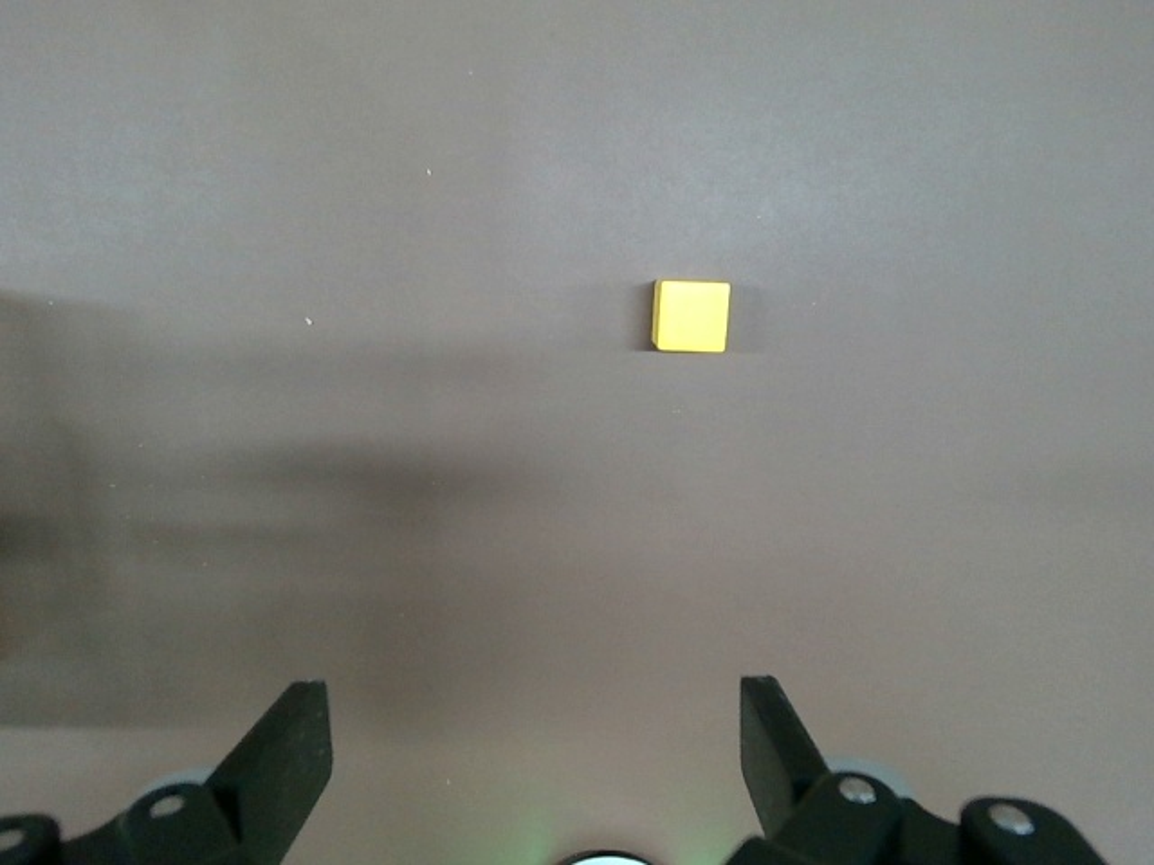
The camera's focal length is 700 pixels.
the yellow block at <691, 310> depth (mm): 507
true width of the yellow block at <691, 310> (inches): 2.1
